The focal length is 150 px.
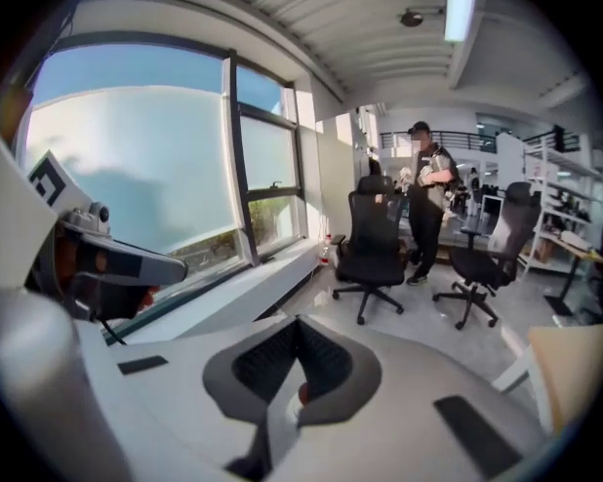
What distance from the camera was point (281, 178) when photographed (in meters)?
1.57

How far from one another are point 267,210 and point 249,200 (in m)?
0.32

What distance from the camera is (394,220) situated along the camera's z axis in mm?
1124

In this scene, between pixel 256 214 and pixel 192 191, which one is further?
pixel 256 214

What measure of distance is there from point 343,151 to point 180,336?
6.610ft

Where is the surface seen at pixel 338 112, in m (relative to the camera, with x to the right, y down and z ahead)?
(0.572, -1.999, 1.828)

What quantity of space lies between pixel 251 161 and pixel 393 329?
73.18 inches

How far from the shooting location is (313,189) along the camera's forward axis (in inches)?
67.63

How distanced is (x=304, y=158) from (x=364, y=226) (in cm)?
108.8

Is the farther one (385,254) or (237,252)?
(237,252)

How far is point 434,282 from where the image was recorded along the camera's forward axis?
128.3cm

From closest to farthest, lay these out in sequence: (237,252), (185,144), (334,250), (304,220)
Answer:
(185,144) → (237,252) → (334,250) → (304,220)

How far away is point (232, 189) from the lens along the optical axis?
44.75 inches

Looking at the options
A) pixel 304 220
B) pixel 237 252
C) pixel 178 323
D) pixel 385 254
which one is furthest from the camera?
pixel 304 220

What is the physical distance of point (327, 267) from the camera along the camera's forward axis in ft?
6.29

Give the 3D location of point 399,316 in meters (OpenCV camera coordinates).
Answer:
(0.819, 0.631, 1.016)

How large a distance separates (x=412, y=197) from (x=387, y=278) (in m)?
0.95

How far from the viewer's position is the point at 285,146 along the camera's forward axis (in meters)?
1.52

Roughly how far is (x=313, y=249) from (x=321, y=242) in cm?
13.2

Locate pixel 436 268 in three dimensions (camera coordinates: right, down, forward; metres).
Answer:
(1.757, 0.359, 1.499)

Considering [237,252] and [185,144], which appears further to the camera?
[237,252]

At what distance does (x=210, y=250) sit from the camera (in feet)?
3.60

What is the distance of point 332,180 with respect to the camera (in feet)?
5.09
